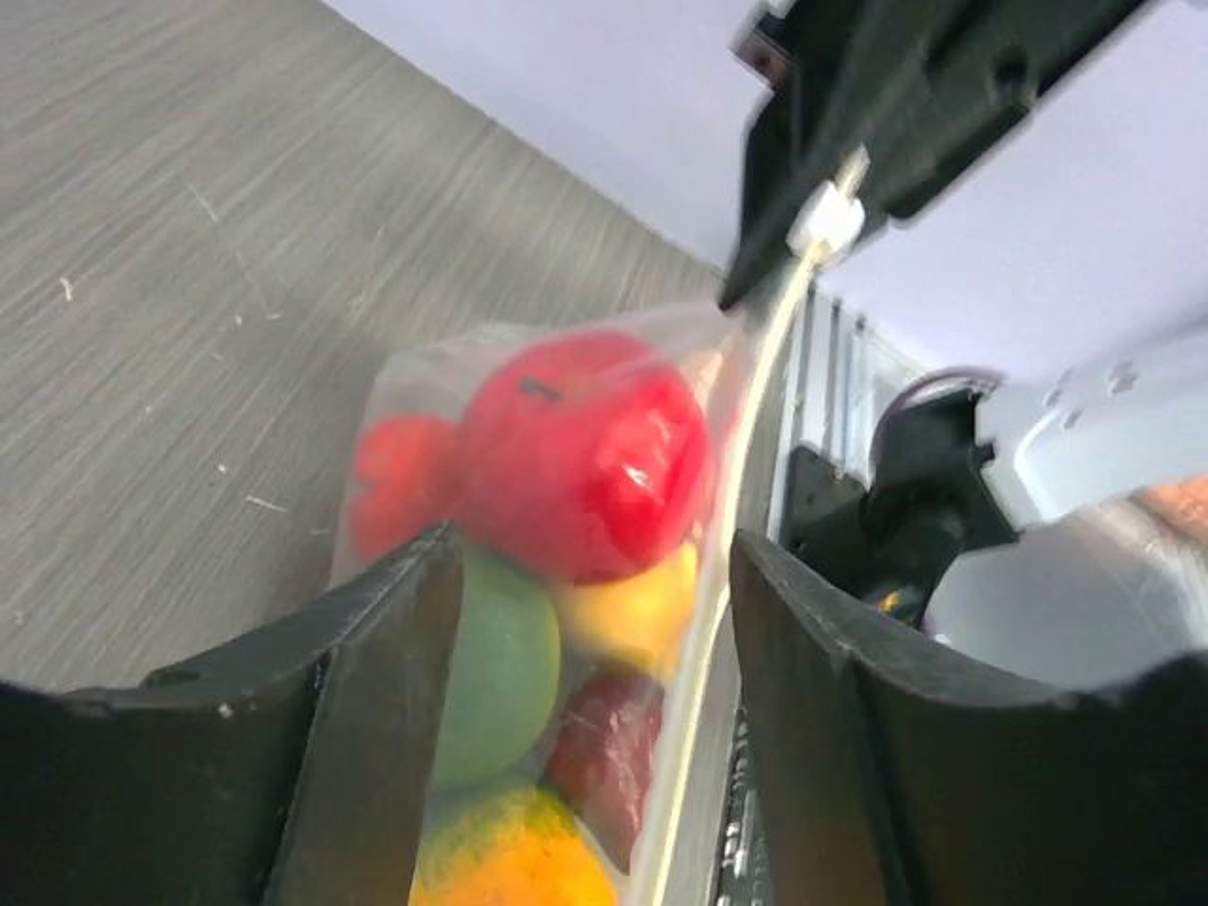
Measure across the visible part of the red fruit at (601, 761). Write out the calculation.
Physical size: about 5.0 cm
Edges: (587, 824), (623, 668)
Size in the image = sqrt((623 - 587)^2 + (824 - 668)^2) = 160 px
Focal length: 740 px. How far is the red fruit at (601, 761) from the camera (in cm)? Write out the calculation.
Distance = focal length * physical size / size in the image = 740 * 5.0 / 160 = 23.1 cm
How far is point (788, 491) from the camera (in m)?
0.518
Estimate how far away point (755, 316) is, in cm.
18.4
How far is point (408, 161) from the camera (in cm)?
50.2
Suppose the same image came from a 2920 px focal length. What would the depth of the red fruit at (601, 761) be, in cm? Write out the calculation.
Distance = focal length * physical size / size in the image = 2920 * 5.0 / 160 = 91.2 cm
